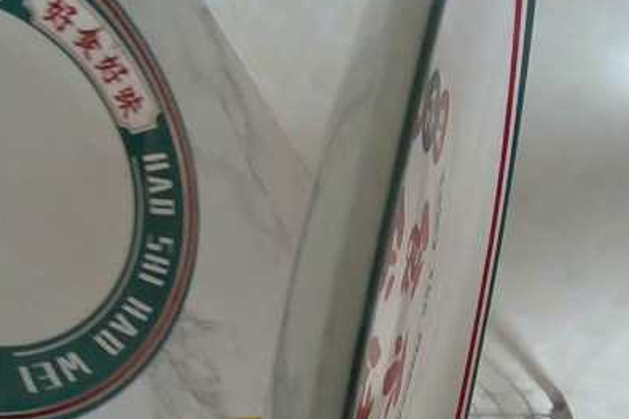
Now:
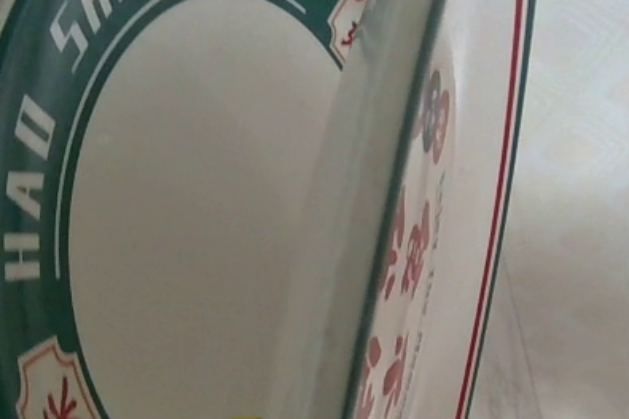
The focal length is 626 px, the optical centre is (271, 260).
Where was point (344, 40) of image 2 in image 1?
[46, 16]
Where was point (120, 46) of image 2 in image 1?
out of view
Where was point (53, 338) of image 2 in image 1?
out of view
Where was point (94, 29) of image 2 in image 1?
out of view
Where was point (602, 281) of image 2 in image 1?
hidden
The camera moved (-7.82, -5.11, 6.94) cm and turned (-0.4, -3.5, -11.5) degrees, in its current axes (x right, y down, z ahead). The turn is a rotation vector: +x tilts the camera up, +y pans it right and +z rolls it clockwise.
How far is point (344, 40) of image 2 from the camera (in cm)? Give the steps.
Match in image 1: (46, 16)
Lens distortion: small
Corrected for the turn = (46, 16) rotated by (0.4, 3.5, 11.5) degrees = (140, -20)
Disparity in x = 140 − 344 = -204 px
Pixels from centre = 140 − 271 = -131 px
Depth = (focal length × move right − pixels from centre × move ahead) ÷ disparity = (626 × (-7.82) − (-131) × 6.94) ÷ (-204) = (-4895.32 − (-909.14)) ÷ (-204) = -3986.18 ÷ (-204) = 19.5 cm
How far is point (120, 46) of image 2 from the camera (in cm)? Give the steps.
Match in image 1: out of view, so can't triangulate
Estimated depth ≈ 12.2 cm
